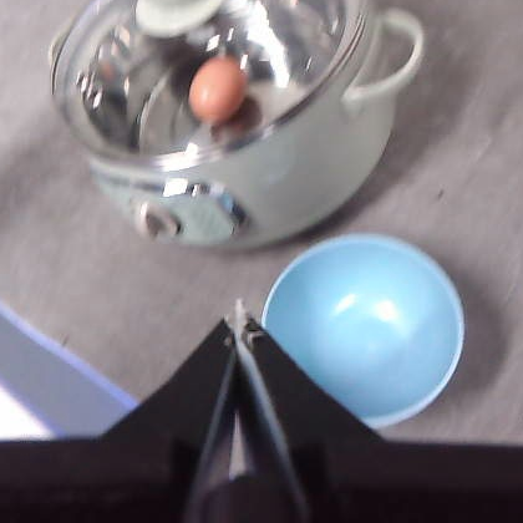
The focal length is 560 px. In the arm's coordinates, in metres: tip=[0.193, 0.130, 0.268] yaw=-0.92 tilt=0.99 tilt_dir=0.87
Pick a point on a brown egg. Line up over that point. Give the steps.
Brown egg: at (218, 87)
Going straight down, the gripper lands at: (366, 495)
Gap right in the picture ≈ -0.071 m
Gap up in the picture ≈ 0.277 m
Picture right, in the arm's axes = (cos(yaw), sin(yaw)) = (cos(-0.92), sin(-0.92)) = (0.606, -0.796)
Picture up, in the arm's axes = (-sin(yaw), cos(yaw)) = (0.796, 0.606)
Move = gap right × picture right + gap up × picture up = -0.071 × (0.606, -0.796) + 0.277 × (0.796, 0.606) = (0.177, 0.224) m
Target = tip + move = (0.193, 0.130) + (0.177, 0.224) = (0.370, 0.354) m
Length of the move = √(0.177² + 0.224²) = 0.285 m
Lined up before moving (within 0.02 m)? 0.285 ≥ 0.02, so no
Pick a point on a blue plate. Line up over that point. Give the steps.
Blue plate: at (365, 326)
Going straight down, the gripper lands at: (366, 495)
Gap right in the picture ≈ 0.013 m
Gap up in the picture ≈ 0.102 m
Picture right, in the arm's axes = (cos(yaw), sin(yaw)) = (cos(-0.92), sin(-0.92)) = (0.606, -0.796)
Picture up, in the arm's axes = (-sin(yaw), cos(yaw)) = (0.796, 0.606)
Move = gap right × picture right + gap up × picture up = 0.013 × (0.606, -0.796) + 0.102 × (0.796, 0.606) = (0.089, 0.051) m
Target = tip + move = (0.193, 0.130) + (0.089, 0.051) = (0.282, 0.181) m
Length of the move = √(0.089² + 0.051²) = 0.103 m
Lined up before moving (within 0.02 m)? 0.103 ≥ 0.02, so no
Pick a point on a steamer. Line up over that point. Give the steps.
Steamer: at (254, 174)
Going straight down, the gripper lands at: (366, 495)
Gap right in the picture ≈ -0.037 m
Gap up in the picture ≈ 0.169 m
Picture right, in the arm's axes = (cos(yaw), sin(yaw)) = (cos(-0.92), sin(-0.92)) = (0.606, -0.796)
Picture up, in the arm's axes = (-sin(yaw), cos(yaw)) = (0.796, 0.606)
Move = gap right × picture right + gap up × picture up = -0.037 × (0.606, -0.796) + 0.169 × (0.796, 0.606) = (0.112, 0.132) m
Target = tip + move = (0.193, 0.130) + (0.112, 0.132) = (0.305, 0.262) m
Length of the move = √(0.112² + 0.132²) = 0.173 m
Lined up before moving (within 0.02 m)? 0.173 ≥ 0.02, so no
